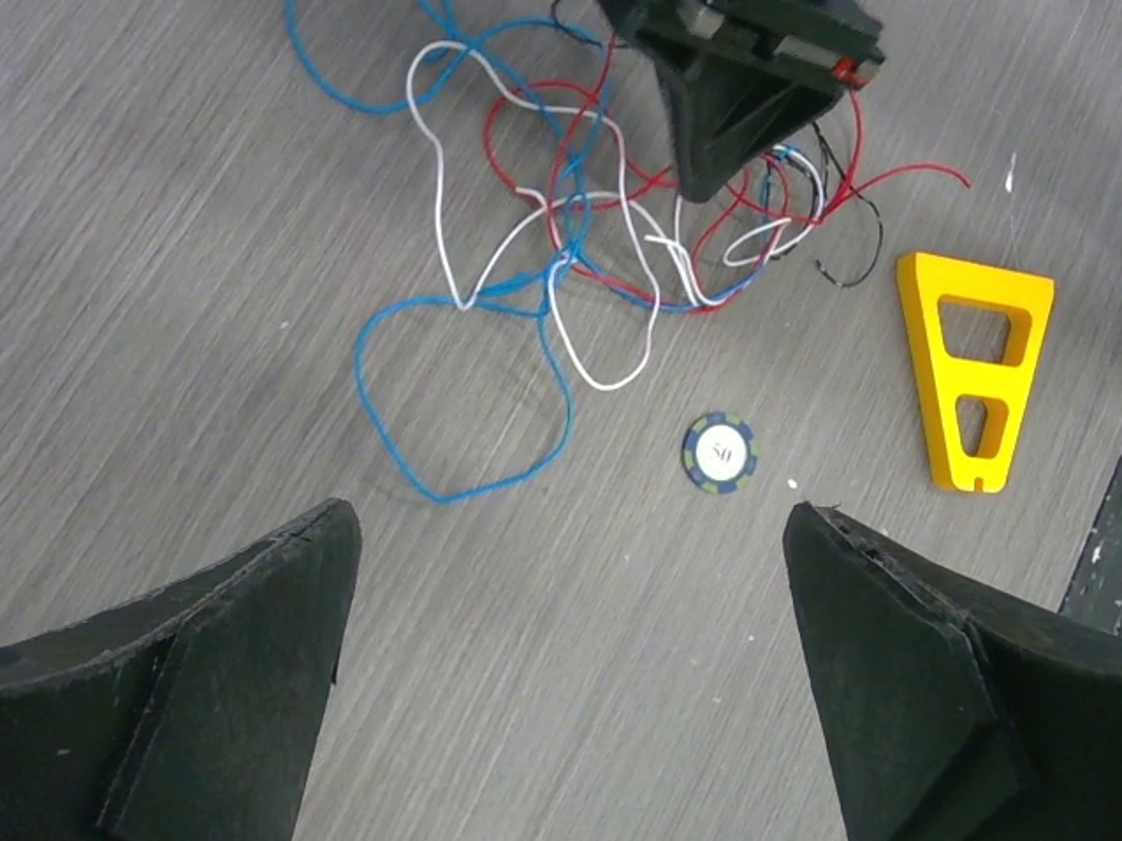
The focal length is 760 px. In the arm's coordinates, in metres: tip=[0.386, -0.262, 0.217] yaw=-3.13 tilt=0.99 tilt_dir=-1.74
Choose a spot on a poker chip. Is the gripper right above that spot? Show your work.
Poker chip: at (720, 447)
Spot straight below the gripper: (467, 504)
Error right in the picture: about 0.123 m
Error up in the picture: about 0.028 m
Picture right, in the arm's axes = (cos(yaw), sin(yaw)) = (cos(-3.13), sin(-3.13)) = (-1.000, -0.012)
Picture up, in the arm's axes = (-sin(yaw), cos(yaw)) = (0.012, -1.000)
Move = error right * picture right + error up * picture up = 0.123 * (-1.000, -0.012) + 0.028 * (0.012, -1.000) = (-0.123, -0.029) m
Goal = tip + move = (0.386, -0.262) + (-0.123, -0.029) = (0.263, -0.291) m
Length of the move = sqrt((-0.123)^2 + (-0.029)^2) = 0.126 m
Lined up (within 0.02 m)? 0.126 >= 0.02, so no
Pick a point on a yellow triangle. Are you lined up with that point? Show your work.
Yellow triangle: at (936, 280)
Spot straight below the gripper: (467, 504)
Error right in the picture: about 0.245 m
Error up in the picture: about 0.118 m
Picture right, in the arm's axes = (cos(yaw), sin(yaw)) = (cos(-3.13), sin(-3.13)) = (-1.000, -0.012)
Picture up, in the arm's axes = (-sin(yaw), cos(yaw)) = (0.012, -1.000)
Move = error right * picture right + error up * picture up = 0.245 * (-1.000, -0.012) + 0.118 * (0.012, -1.000) = (-0.244, -0.121) m
Goal = tip + move = (0.386, -0.262) + (-0.244, -0.121) = (0.142, -0.383) m
Length of the move = sqrt((-0.244)^2 + (-0.121)^2) = 0.272 m
Lined up (within 0.02 m)? 0.272 >= 0.02, so no
